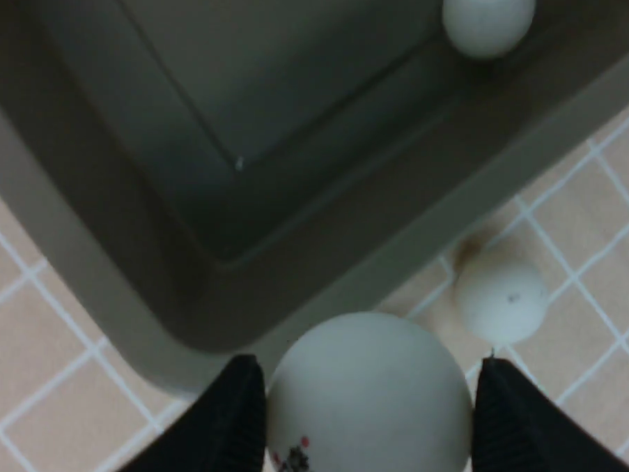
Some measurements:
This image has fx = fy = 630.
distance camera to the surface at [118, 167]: 26 centimeters.
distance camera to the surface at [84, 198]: 20 centimeters.
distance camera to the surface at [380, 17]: 29 centimeters.
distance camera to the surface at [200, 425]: 9 centimeters.
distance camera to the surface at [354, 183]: 29 centimeters.
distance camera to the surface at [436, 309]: 29 centimeters.
